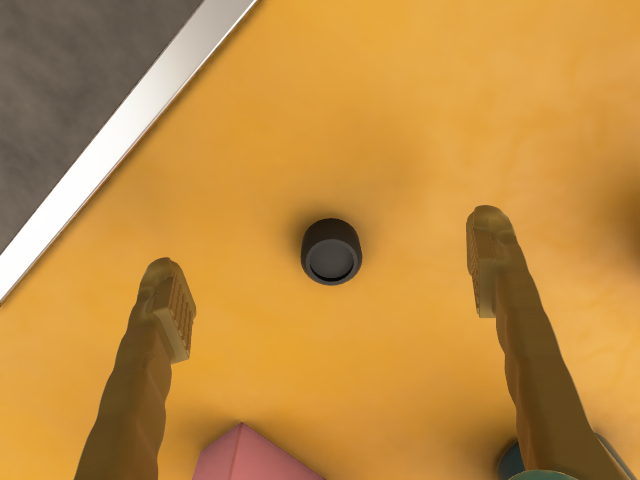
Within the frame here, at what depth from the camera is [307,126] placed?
0.200m

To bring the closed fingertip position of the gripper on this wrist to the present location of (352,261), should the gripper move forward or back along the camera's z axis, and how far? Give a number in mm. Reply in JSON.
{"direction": "forward", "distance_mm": 36}

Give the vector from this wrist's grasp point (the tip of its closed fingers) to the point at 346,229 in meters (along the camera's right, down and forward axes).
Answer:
(0.013, -0.016, 0.035)

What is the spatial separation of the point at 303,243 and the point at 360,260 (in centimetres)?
3.3

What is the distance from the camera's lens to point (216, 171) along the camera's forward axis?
8.26 inches

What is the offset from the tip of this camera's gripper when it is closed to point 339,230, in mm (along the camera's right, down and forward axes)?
(9, -16, 30)

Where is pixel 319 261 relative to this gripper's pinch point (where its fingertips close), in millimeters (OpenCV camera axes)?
(-2, 1, 36)

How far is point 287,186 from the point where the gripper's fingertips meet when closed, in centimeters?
5.8

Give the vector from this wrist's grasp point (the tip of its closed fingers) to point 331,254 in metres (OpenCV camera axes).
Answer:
(0.004, -0.003, 0.034)

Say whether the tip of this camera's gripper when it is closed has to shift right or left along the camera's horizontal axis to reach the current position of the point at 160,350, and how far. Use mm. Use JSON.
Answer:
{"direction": "left", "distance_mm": 56}

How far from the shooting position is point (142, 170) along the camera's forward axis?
210 mm

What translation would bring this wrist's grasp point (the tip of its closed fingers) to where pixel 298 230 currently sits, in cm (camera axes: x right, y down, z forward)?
(-1.4, -1.6, 4.8)

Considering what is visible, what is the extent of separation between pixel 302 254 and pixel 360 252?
31mm

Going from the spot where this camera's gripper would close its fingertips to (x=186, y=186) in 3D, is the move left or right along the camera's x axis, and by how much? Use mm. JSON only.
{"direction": "left", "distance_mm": 75}

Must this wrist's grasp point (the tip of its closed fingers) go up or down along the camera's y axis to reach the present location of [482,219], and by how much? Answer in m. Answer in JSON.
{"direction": "up", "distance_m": 0.019}

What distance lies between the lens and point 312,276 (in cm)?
21.2

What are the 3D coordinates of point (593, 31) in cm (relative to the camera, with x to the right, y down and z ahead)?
(12.8, -9.7, 18.1)

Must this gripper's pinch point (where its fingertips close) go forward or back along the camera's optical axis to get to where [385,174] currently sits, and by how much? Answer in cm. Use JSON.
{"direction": "forward", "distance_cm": 3.4}

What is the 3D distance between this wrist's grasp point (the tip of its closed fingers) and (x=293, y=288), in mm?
70

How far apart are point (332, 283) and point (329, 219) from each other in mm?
36
